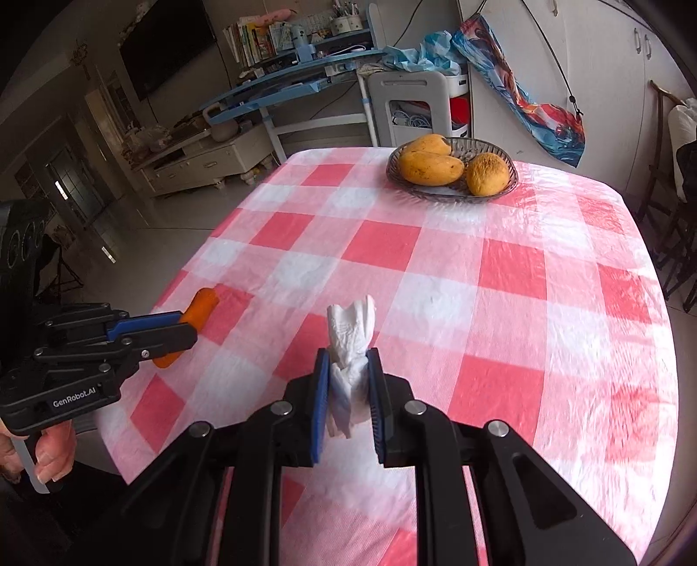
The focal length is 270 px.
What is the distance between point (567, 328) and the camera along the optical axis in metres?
0.136

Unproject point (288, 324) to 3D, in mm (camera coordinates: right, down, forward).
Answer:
(-44, 23, 194)

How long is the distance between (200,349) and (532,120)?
113.3 cm

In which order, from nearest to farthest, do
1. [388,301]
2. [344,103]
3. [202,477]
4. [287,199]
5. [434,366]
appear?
[202,477], [434,366], [388,301], [287,199], [344,103]

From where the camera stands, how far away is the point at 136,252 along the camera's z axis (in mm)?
1457

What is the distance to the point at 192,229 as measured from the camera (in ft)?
4.300

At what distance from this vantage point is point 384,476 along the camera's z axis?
0.382 feet

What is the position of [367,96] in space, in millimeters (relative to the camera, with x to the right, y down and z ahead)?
(84, -845, 928)

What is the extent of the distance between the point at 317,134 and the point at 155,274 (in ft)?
3.987

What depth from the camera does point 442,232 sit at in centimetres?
21.9

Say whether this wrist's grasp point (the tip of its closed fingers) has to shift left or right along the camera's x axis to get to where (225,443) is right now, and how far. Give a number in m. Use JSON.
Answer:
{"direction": "left", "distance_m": 0.037}

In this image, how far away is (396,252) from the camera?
0.707 feet

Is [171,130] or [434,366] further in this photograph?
[171,130]

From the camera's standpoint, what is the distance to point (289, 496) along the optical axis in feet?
0.384

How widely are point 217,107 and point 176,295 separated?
1.315m

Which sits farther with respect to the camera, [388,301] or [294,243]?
[294,243]

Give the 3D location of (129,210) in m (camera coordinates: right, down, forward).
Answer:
(-2.622, -0.981, 2.296)

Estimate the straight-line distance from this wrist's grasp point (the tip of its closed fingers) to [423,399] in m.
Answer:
0.049

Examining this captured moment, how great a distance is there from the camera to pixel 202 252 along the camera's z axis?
0.928ft

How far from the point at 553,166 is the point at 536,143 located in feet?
0.424

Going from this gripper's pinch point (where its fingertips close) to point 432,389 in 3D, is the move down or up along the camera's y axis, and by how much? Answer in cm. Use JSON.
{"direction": "down", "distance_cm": 2.0}

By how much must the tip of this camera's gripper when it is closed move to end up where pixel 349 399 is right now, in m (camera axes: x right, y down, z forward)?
(-0.001, 0.006, -0.029)

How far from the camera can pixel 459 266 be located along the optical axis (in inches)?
7.57

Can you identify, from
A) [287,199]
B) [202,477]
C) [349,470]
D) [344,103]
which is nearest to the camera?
[202,477]

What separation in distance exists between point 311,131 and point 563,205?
60.19 inches

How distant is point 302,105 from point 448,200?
1.433 metres
